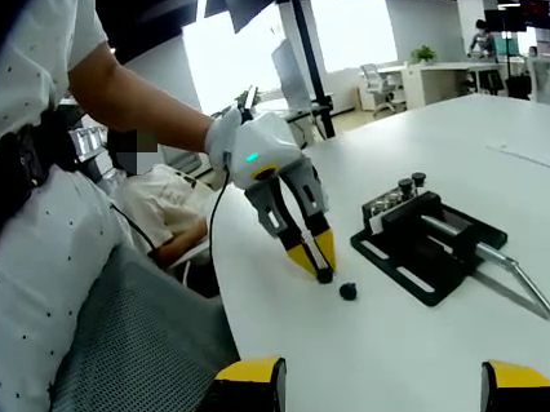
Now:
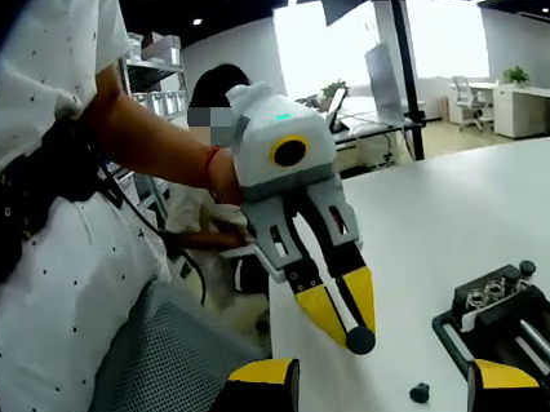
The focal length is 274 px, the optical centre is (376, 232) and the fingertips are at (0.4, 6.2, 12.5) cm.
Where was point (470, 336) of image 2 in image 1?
[382, 238]
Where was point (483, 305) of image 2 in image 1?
[385, 209]
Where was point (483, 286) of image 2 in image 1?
[384, 197]
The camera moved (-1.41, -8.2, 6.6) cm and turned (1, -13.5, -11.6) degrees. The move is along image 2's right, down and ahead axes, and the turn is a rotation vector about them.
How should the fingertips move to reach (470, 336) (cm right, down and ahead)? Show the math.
Same point in image 1: (382, 238)
Lens distortion: too large to triangulate
Depth ~ 25.5 cm
Right of the camera ~ 9.6 cm
Down from the camera ~ 10.6 cm
Offset = (right, down, depth) - fingertips = (9.6, 10.6, 25.5) - (0.4, 6.2, 12.5) = (9.2, 4.4, 13.0) cm
Between the fingers? no
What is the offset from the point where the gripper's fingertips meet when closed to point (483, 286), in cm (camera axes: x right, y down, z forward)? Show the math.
Same point in image 1: (384, 197)
Lens distortion: small
Corrected for the turn = (384, 197) rotated by (-1, 13.5, 11.6) degrees = (457, 210)
Shift in y = 210 - 286 = -76 px
Pixels from centre = 210 - 232 = -22 px
Depth = (focal length * move down - pixels from centre * move ahead) / shift = (274 * (-8.2) - (-22) * 6.6) / (-76) = (-2246.8 - (-145.2)) / (-76) = -2101.6 / (-76) = 27.7 cm
Right of the camera ~ 11.5 cm
Down from the camera ~ 5.8 cm
Offset = (right, down, depth) - fingertips = (11.5, 5.8, 27.7) - (0.4, 6.2, 12.5) = (11.1, -0.4, 15.2) cm
Between the fingers? no
